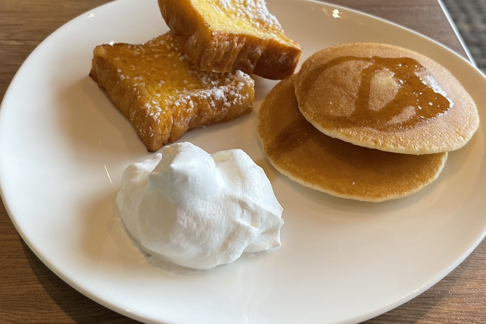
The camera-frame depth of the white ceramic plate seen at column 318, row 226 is 11in.
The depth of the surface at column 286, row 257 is 11in.
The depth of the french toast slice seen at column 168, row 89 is 13in.
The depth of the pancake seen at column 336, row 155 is 12in.
